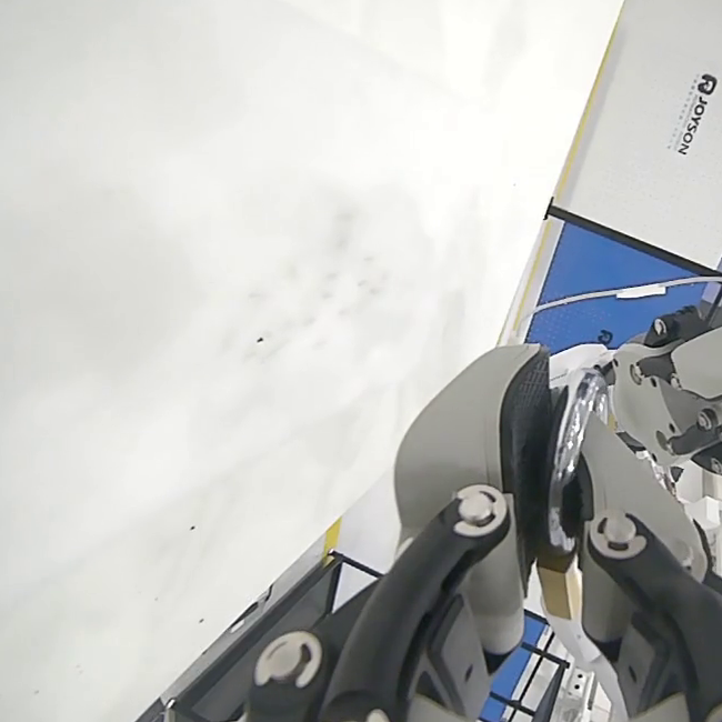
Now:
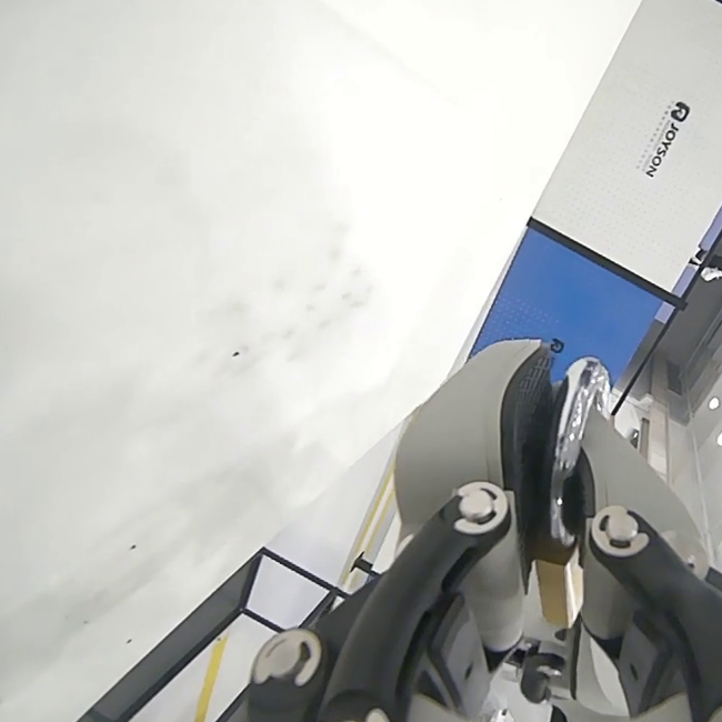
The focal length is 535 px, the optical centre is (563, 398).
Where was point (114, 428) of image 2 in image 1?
[154, 409]
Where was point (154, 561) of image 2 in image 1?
[213, 542]
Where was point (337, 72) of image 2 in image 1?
[313, 66]
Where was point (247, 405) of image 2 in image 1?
[279, 392]
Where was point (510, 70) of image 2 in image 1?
[496, 51]
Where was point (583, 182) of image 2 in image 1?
[615, 168]
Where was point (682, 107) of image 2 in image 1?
[709, 79]
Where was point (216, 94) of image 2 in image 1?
[198, 95]
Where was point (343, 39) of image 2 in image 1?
[313, 34]
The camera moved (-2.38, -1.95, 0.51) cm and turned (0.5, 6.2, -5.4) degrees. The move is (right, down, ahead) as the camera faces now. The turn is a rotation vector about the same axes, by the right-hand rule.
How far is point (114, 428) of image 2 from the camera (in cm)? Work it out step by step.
In image 1: (154, 409)
Lens distortion: too large to triangulate
Estimated depth ≈ 17.0 cm
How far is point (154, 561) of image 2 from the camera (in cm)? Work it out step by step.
In image 1: (213, 542)
Lens distortion: too large to triangulate
Estimated depth ≈ 25.2 cm
